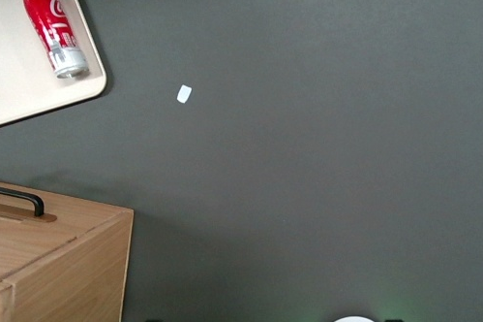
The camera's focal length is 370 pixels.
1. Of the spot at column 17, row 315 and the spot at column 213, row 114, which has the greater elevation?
the spot at column 17, row 315
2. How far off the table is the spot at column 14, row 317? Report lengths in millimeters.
approx. 317 mm
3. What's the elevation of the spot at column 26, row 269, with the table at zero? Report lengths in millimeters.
approx. 285 mm
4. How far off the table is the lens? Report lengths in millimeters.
approx. 685 mm
